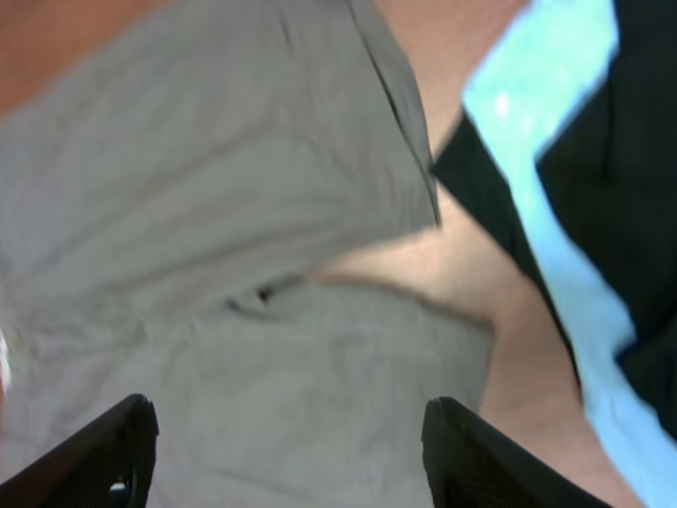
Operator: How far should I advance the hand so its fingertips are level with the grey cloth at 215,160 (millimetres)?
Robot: 348 millimetres ahead.
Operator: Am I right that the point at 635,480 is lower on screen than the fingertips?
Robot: Yes.
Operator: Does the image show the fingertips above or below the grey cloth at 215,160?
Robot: The fingertips appear below the grey cloth at 215,160 in the image.
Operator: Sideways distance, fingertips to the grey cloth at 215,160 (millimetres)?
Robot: Just about 70 millimetres to the left.
